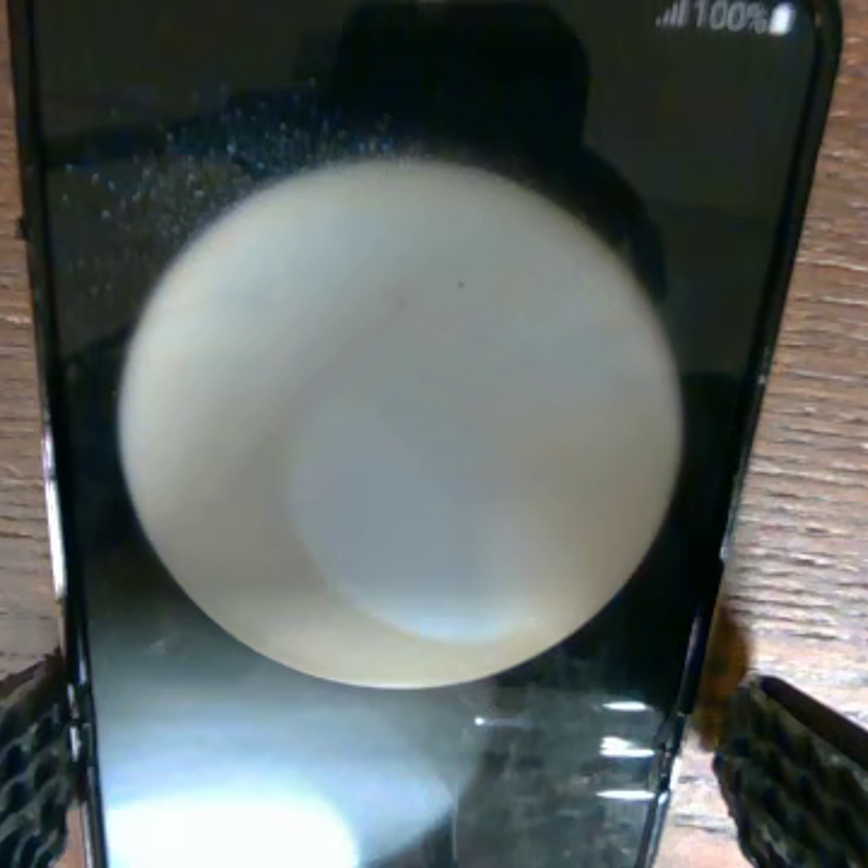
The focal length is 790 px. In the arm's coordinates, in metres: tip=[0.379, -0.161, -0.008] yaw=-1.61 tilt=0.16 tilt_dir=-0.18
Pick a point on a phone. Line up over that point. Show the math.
Phone: pixel (642, 107)
Spot straight below the gripper: (413, 712)
Gap right in the picture ≈ 0.021 m
Gap up in the picture ≈ 0.069 m
Picture right, in the arm's axes = (cos(yaw), sin(yaw)) = (cos(-1.61), sin(-1.61)) = (-0.039, -0.999)
Picture up, in the arm's axes = (-sin(yaw), cos(yaw)) = (0.999, -0.039)
Move = gap right × picture right + gap up × picture up = 0.021 × (-0.039, -0.999) + 0.069 × (0.999, -0.039) = (0.068, -0.024) m
Goal = tip + move = (0.379, -0.161) + (0.068, -0.024) = (0.447, -0.185) m
Length of the move = √(0.068² + (-0.024)²) = 0.072 m
Already lined up (within 0.02 m)? 0.072 ≥ 0.02, so no
